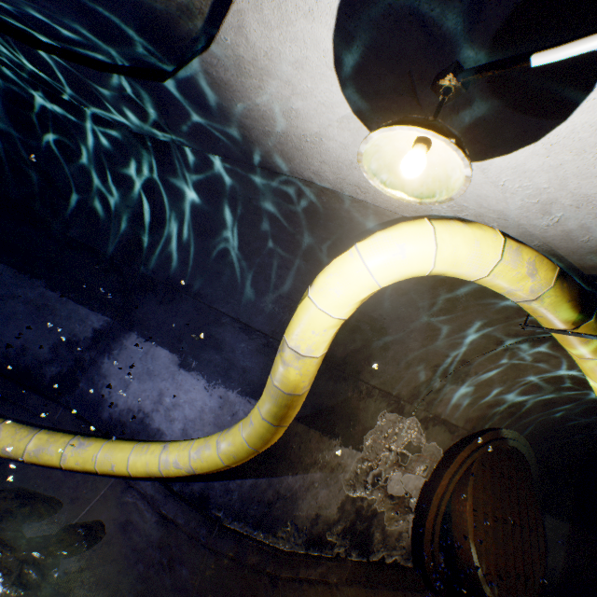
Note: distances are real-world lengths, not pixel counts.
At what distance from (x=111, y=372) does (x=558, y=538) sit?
1022 cm

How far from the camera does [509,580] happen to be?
4.88m

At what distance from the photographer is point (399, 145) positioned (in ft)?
4.46

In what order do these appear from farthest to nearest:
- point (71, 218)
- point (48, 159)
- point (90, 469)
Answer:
1. point (71, 218)
2. point (48, 159)
3. point (90, 469)

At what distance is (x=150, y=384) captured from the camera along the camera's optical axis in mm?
4734

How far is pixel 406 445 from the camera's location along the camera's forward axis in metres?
4.80

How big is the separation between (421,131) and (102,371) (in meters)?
5.66

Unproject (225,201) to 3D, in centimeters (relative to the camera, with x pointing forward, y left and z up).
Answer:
(392, 96, 128)

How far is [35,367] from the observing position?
197 inches

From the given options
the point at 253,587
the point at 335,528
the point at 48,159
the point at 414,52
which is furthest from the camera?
the point at 48,159

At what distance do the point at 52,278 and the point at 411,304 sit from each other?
5825mm

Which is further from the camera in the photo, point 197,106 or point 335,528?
point 335,528

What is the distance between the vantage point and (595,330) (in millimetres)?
2428

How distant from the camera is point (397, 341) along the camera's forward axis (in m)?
4.04

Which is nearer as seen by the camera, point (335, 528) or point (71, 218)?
point (335, 528)

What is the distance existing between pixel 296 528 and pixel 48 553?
2.84m

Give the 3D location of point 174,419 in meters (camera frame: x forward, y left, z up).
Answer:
(4.48, 1.86, -1.81)

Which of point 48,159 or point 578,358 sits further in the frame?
point 48,159

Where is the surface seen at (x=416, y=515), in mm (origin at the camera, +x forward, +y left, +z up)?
(4973, -1966, -3613)

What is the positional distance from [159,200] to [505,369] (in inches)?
229

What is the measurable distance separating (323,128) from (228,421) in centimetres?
384

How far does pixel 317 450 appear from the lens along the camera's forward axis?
13.8 feet

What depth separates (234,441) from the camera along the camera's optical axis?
3.36 m
